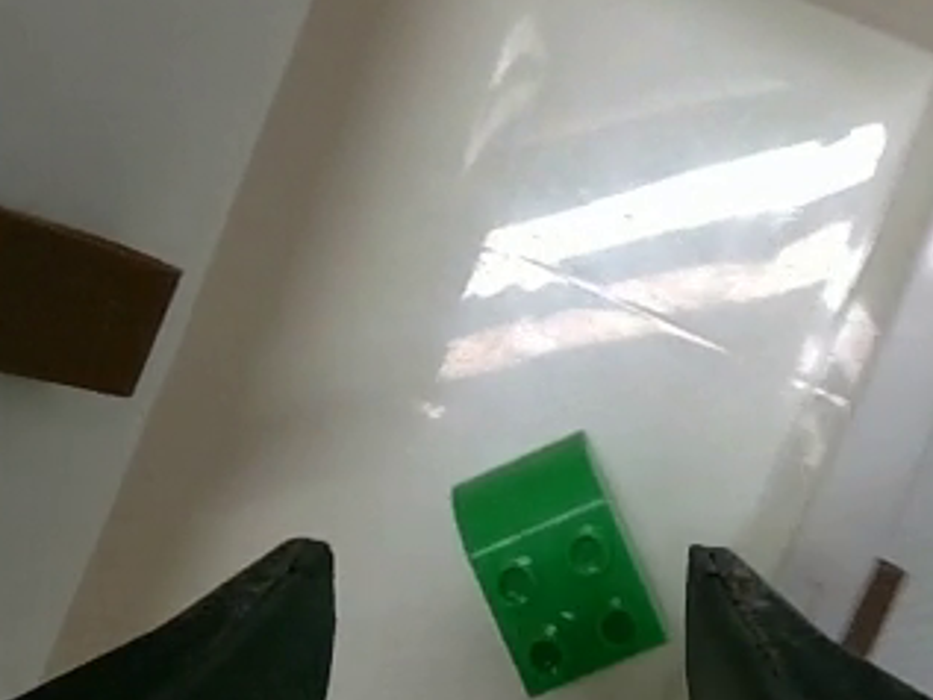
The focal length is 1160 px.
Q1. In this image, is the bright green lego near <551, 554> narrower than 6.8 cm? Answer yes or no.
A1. Yes

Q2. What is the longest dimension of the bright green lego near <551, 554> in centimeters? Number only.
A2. 4.7

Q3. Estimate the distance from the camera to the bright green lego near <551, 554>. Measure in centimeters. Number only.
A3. 23.9

